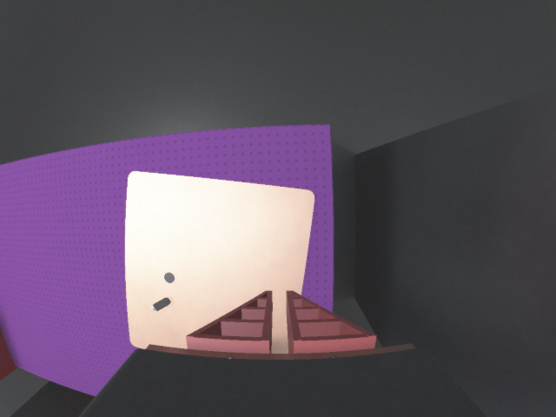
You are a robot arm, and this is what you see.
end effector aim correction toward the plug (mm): left: 216 and down: 144
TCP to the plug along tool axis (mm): 306
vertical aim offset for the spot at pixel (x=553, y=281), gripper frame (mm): down: 30
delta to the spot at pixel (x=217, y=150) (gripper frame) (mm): left: 99, up: 129 and forward: 303
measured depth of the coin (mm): 475
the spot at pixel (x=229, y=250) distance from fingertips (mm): 318
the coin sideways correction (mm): left: 195
